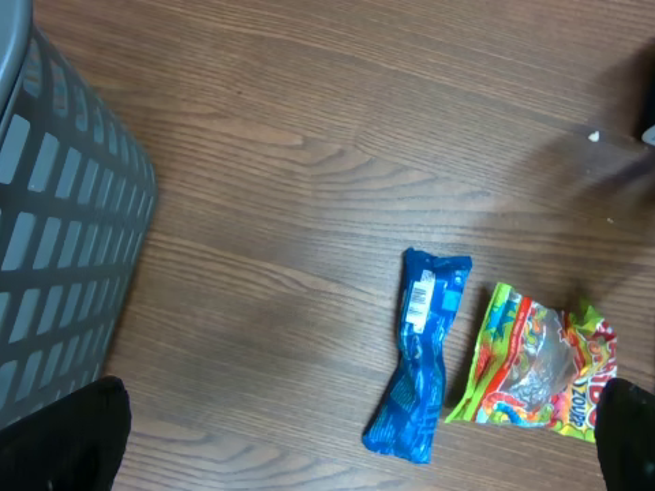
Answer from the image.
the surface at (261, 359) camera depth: 41 centimeters.
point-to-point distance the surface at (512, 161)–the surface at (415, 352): 21 centimeters.
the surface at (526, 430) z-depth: 41 centimeters.
